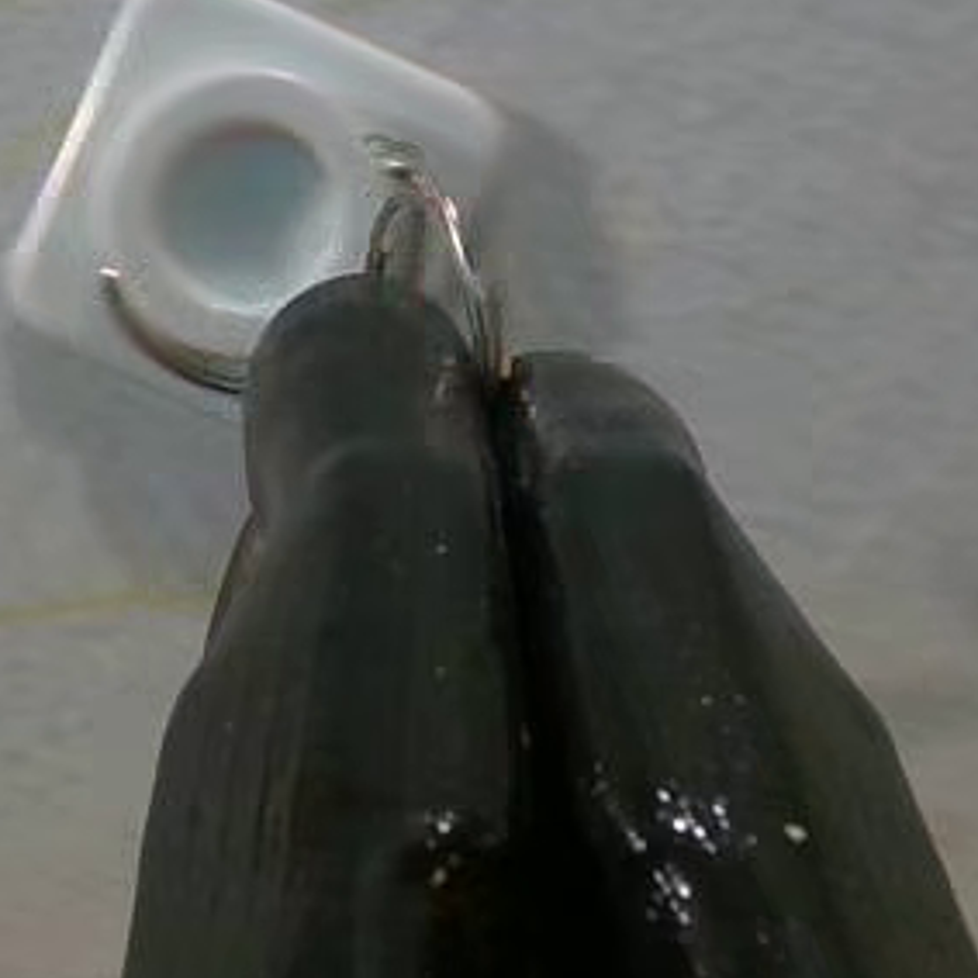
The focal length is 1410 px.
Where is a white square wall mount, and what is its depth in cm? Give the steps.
Pixel: (219, 184)
Edge pixels: (174, 386), (333, 29)
Span in the image = √((333 − 174)² + (386 − 29)²) = 391 px
True span ≈ 4.2 cm
Depth = focal length × true span ÷ span in the image = 1410 × 4.2 ÷ 391 = 15.1 cm
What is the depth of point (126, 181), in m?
0.146
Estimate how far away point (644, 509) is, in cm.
7.2
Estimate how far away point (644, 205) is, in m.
0.153
